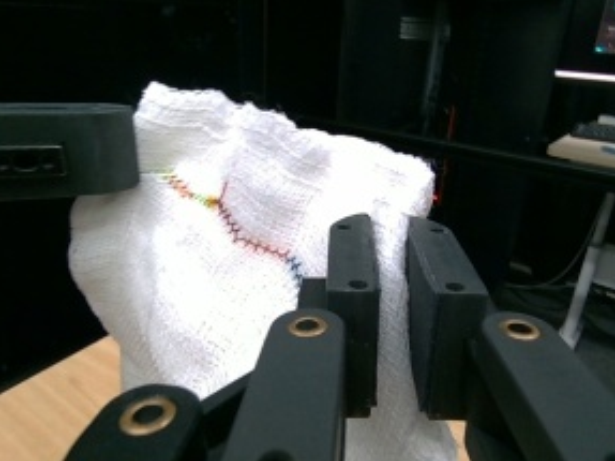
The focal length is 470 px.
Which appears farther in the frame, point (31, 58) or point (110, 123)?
point (31, 58)

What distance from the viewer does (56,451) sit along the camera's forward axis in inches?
17.41

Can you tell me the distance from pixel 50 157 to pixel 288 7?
4.162ft

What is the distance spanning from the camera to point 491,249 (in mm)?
1613

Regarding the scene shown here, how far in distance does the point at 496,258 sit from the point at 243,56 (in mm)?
1047

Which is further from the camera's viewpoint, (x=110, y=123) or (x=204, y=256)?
(x=110, y=123)

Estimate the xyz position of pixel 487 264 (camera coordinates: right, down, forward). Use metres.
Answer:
(0.660, 0.125, 1.647)

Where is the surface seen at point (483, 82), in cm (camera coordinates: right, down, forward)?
(64.0, -53.7, 164.8)

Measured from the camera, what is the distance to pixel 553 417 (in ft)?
0.164

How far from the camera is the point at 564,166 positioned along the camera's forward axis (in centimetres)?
92.6

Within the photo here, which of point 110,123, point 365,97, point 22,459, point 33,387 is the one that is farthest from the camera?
point 365,97

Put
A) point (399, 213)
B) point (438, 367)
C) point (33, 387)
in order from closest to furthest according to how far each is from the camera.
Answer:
point (438, 367) < point (399, 213) < point (33, 387)

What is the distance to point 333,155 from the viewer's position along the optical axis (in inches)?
4.84

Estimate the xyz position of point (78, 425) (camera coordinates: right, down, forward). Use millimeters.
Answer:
(-223, 192, 470)

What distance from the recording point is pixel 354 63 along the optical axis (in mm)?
1379

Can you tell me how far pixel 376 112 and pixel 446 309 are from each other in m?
1.487

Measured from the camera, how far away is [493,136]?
62.74 inches

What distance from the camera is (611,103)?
1425mm

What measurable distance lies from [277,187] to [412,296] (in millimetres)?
50

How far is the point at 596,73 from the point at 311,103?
848 mm

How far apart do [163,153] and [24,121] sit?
0.040 m

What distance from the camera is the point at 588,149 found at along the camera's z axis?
105.6 centimetres

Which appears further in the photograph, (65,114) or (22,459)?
(22,459)
